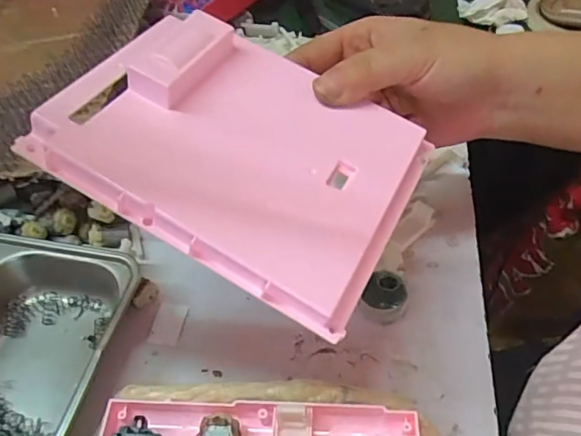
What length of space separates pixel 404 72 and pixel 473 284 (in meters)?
0.166

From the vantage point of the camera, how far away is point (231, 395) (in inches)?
11.01

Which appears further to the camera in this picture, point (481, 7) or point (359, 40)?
point (481, 7)

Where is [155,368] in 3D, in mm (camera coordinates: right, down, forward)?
(-86, 96, 337)

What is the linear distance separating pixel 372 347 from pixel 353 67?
0.175 m

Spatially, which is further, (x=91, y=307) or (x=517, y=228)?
(x=517, y=228)

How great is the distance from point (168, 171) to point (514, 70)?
194mm

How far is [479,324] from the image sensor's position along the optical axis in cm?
34.1

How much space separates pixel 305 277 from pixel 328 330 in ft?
0.080

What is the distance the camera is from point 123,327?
35.1 centimetres

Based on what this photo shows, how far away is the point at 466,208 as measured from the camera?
39.9 cm

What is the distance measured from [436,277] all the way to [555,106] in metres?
0.133

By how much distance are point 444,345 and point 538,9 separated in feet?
1.313

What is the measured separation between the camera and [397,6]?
1.853 feet

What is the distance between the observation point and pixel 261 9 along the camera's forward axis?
22.32 inches

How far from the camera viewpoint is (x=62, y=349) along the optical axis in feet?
1.148

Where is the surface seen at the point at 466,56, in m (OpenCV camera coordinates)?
(0.090, -0.083, 0.269)

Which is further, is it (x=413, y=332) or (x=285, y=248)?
(x=413, y=332)

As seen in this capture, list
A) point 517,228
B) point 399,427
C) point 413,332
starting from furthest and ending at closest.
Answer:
point 517,228, point 413,332, point 399,427

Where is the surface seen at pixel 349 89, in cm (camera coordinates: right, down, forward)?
(2.9, -6.3, 25.9)

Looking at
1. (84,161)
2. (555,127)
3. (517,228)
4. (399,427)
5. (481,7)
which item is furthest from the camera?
(517,228)

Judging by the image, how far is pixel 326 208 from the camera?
234mm

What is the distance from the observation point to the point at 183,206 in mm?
214
